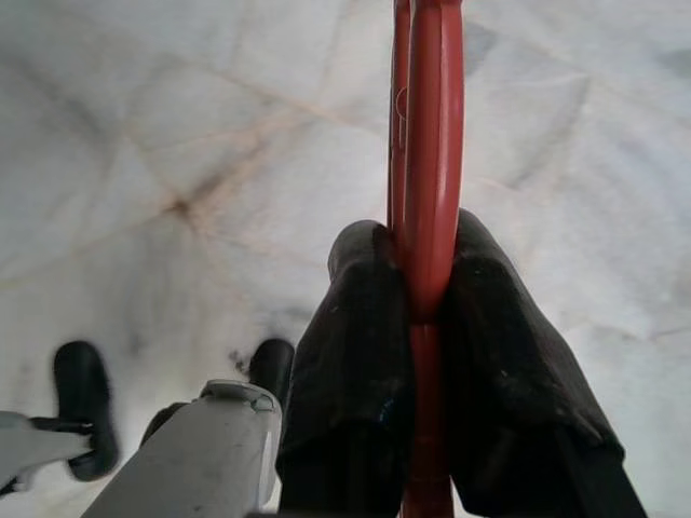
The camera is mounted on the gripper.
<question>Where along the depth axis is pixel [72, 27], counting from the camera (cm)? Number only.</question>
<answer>74.6</answer>
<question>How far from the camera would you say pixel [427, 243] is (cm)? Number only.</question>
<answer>6.5</answer>
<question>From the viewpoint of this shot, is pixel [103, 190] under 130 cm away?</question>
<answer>yes</answer>
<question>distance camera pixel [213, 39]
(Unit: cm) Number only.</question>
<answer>69.6</answer>
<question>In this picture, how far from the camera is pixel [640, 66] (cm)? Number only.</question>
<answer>80.2</answer>
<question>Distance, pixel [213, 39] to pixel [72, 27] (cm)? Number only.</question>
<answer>26.6</answer>
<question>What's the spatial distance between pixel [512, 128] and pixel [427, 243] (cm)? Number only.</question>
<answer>74.7</answer>
